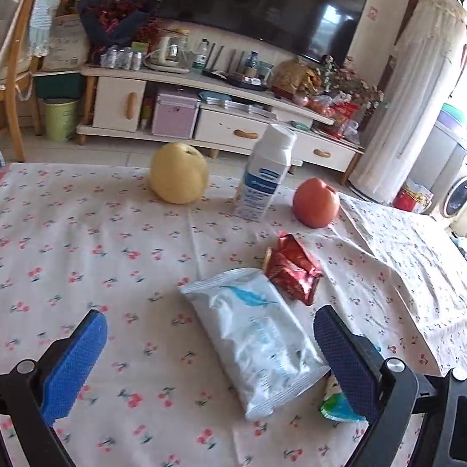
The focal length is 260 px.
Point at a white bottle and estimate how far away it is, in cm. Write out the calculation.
Location: (263, 173)
Opposite edges: (247, 164), (282, 181)
Apparent size = √((282 - 247)² + (181 - 164)²) = 39 px
Actual size ≈ 5.0 cm
Depth = focal length · actual size / apparent size = 260 · 5.0 / 39 = 33.3 cm
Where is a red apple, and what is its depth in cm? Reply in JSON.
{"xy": [316, 202], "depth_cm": 37.4}
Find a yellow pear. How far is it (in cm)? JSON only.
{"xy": [179, 178], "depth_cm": 31.8}
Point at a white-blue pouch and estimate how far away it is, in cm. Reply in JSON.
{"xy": [252, 335], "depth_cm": 21.0}
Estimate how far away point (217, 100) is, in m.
1.265
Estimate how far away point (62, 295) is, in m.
0.209
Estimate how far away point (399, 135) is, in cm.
130.3
